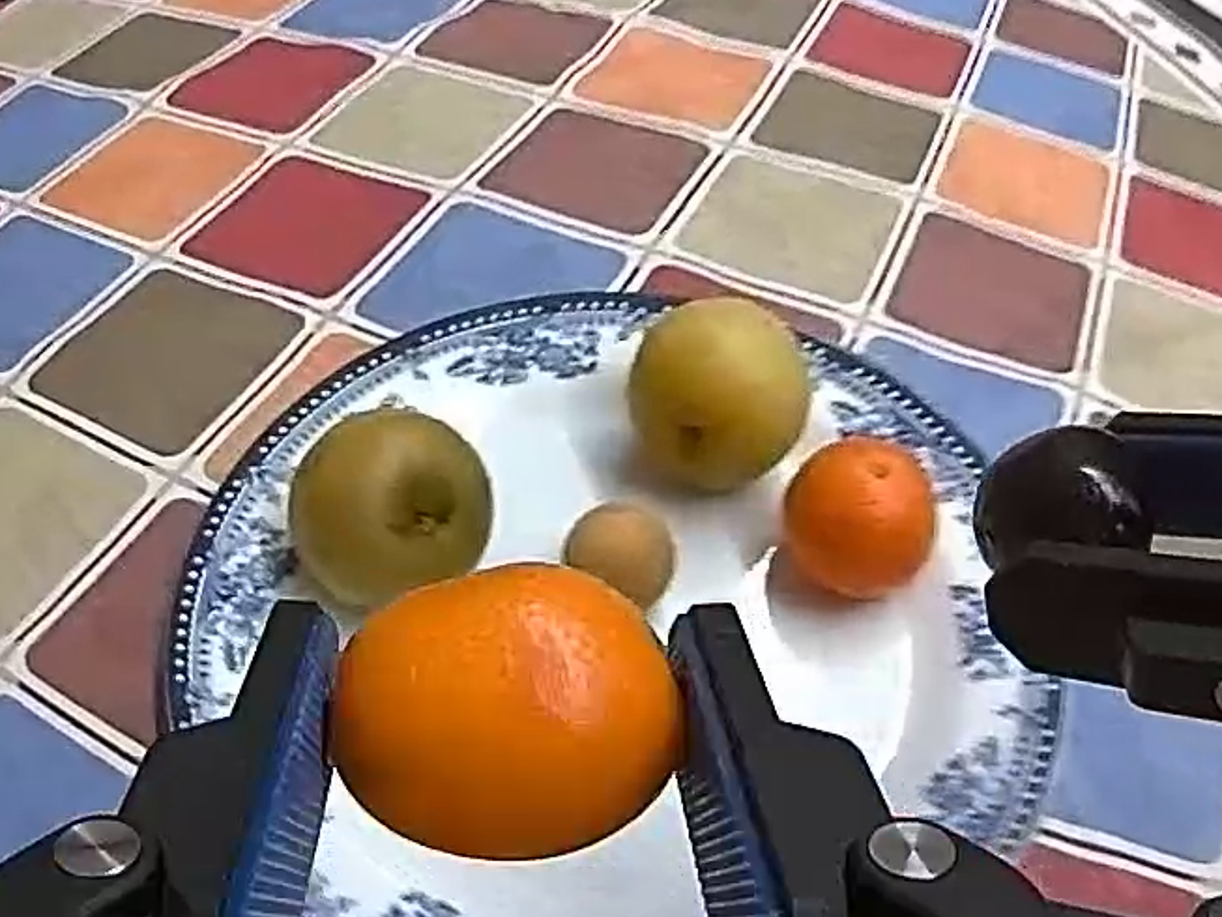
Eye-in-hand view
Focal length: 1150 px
Planning a pinch grasp on the large orange @ (x=509, y=706): how wide is it?
A. 0.078 m
B. 0.022 m
C. 0.051 m
D. 0.033 m
D

camera to the large orange @ (x=509, y=706) distance pls
A. 0.032 m
B. 0.099 m
C. 0.068 m
D. 0.047 m
B

